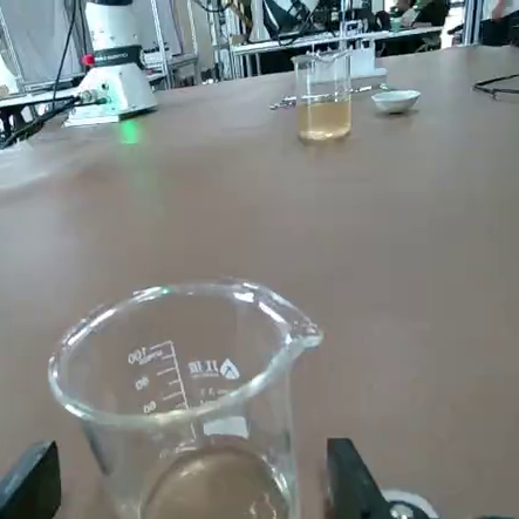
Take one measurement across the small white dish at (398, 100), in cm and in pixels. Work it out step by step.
Physical size ≈ 5.9 cm
Opposite edges: (374, 101), (416, 101)
Size in pixels = 416 − 374 = 42 px
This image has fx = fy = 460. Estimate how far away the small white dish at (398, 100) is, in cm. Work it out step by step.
Depth = focal length × physical size / size in pixels = 460 × 5.9 / 42 = 64.6 cm
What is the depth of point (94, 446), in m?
0.158
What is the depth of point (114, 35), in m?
1.012
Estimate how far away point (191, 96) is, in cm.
132.5
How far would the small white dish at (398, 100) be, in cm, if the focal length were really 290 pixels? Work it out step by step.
Depth = focal length × physical size / size in pixels = 290 × 5.9 / 42 = 40.7 cm
